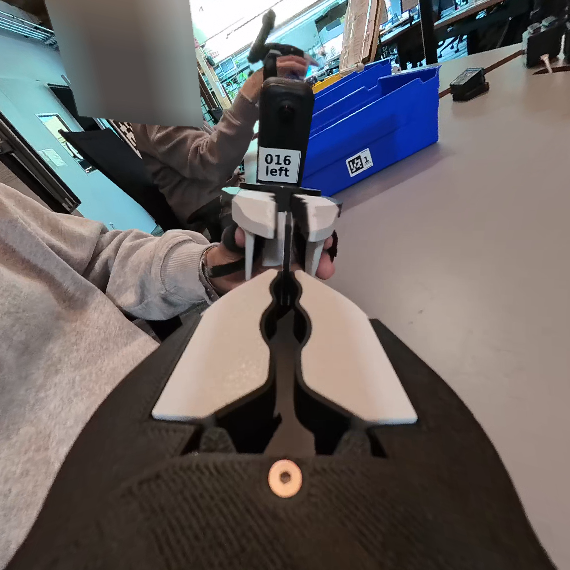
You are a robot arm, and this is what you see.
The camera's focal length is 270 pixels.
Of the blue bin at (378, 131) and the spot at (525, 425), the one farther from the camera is the blue bin at (378, 131).
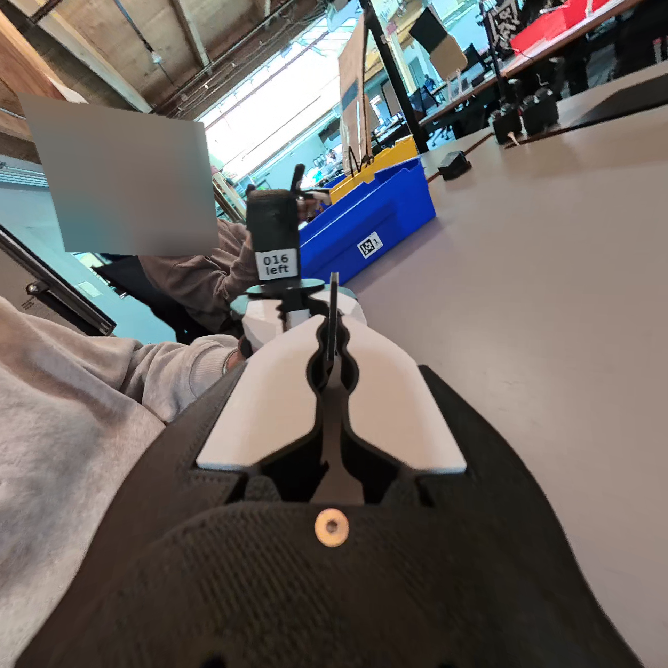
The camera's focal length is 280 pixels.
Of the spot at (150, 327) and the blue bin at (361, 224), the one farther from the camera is the spot at (150, 327).
